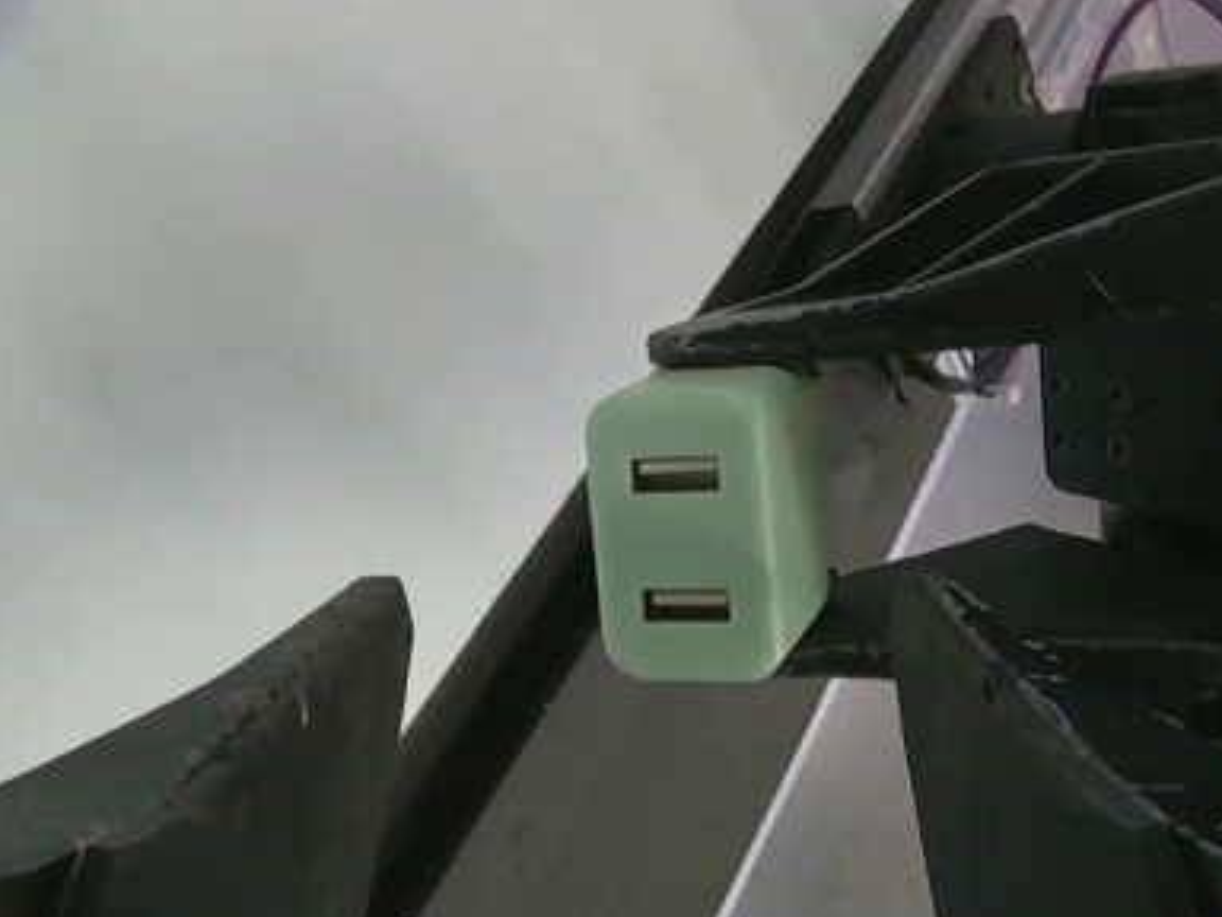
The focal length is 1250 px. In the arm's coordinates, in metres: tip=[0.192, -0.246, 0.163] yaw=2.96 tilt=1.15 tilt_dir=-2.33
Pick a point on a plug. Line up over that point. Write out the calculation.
Plug: pixel (714, 530)
Spot straight below the gripper: (52, 546)
Error right in the picture ≈ 0.022 m
Error up in the picture ≈ 0.007 m
Picture right, in the arm's axes = (cos(yaw), sin(yaw)) = (cos(2.96), sin(2.96)) = (-0.984, 0.181)
Picture up, in the arm's axes = (-sin(yaw), cos(yaw)) = (-0.181, -0.984)
Move = error right * picture right + error up * picture up = 0.022 * (-0.984, 0.181) + 0.007 * (-0.181, -0.984) = (-0.023, -0.003) m
New position = tip + move = (0.192, -0.246) + (-0.023, -0.003) = (0.169, -0.249) m
Length of the move = sqrt((-0.023)^2 + (-0.003)^2) = 0.023 m
Lined up already (within 0.02 m)? 0.023 >= 0.02, so no
